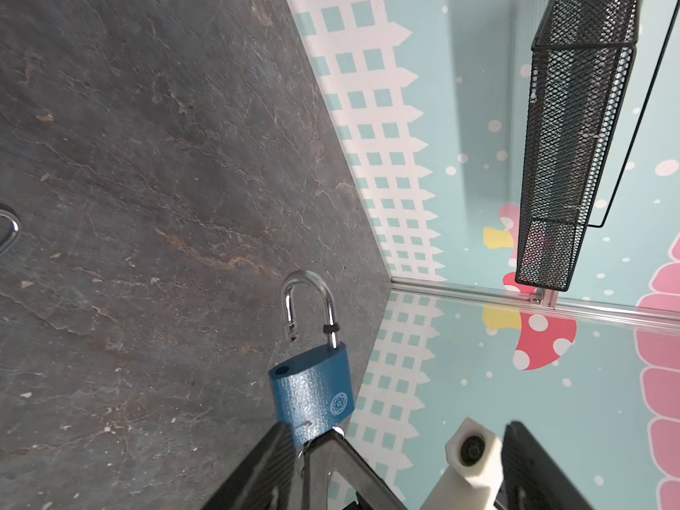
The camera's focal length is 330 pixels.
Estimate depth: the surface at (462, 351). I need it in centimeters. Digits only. 80.7
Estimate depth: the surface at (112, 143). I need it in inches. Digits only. 12.3
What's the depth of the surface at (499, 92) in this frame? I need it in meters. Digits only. 0.477
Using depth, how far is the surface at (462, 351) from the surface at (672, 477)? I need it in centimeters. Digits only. 45.2
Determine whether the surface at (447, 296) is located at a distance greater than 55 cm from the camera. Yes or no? Yes
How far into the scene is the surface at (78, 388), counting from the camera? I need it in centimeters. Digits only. 30.8
